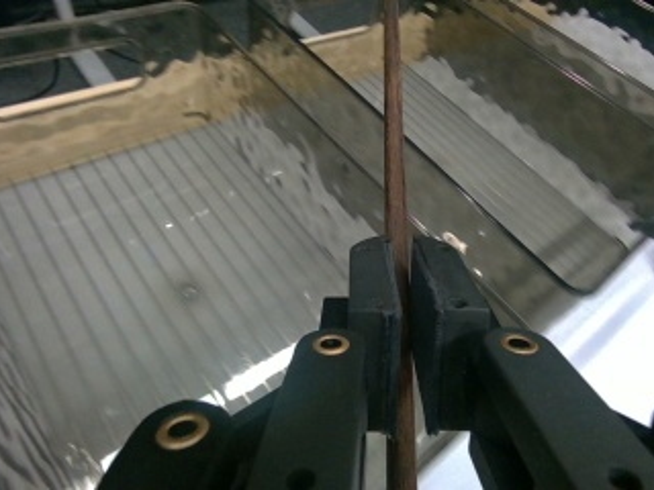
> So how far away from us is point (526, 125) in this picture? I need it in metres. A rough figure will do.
0.33 m
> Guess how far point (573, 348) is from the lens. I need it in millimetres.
239 mm
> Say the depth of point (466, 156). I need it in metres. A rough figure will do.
0.33 m
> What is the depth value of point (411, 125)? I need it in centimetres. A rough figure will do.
34 cm
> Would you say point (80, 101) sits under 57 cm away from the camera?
yes
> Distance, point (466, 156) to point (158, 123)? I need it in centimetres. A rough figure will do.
22 cm
